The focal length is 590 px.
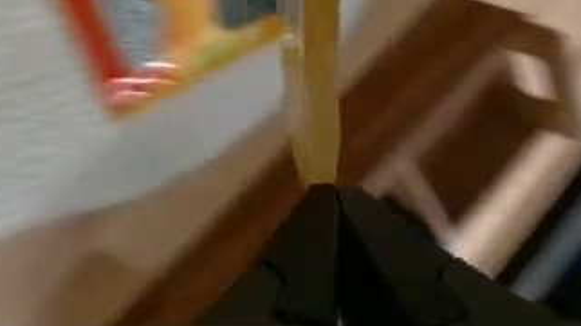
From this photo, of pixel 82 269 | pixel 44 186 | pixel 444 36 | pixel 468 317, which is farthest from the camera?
pixel 444 36

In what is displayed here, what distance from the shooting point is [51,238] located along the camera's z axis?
0.214 m

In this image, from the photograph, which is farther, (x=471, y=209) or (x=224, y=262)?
(x=471, y=209)

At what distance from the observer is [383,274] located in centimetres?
7.2

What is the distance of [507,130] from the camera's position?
300 mm

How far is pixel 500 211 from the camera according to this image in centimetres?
39.1

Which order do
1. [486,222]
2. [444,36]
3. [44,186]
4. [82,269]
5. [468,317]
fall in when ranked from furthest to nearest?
[486,222] > [444,36] > [82,269] > [44,186] > [468,317]

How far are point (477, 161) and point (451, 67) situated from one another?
0.068 metres

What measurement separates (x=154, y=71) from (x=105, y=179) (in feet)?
0.144

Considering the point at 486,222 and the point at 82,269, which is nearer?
the point at 82,269

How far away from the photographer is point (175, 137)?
0.222 meters

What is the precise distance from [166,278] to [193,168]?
0.050m

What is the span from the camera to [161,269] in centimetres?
24.7

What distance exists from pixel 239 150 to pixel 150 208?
0.139 ft

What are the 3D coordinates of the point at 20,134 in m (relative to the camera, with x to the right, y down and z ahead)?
(-0.088, -0.010, 0.188)

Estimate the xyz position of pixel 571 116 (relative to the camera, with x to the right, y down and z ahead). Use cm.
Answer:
(13.2, -2.2, 27.5)

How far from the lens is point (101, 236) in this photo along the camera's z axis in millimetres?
225

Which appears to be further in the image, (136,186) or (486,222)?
(486,222)

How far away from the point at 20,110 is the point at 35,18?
1.19 inches

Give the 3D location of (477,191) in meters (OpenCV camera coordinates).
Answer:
(0.090, 0.013, 0.285)

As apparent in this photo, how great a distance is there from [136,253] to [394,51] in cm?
14.3

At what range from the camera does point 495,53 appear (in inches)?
9.61

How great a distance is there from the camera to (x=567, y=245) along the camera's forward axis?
1.442 feet
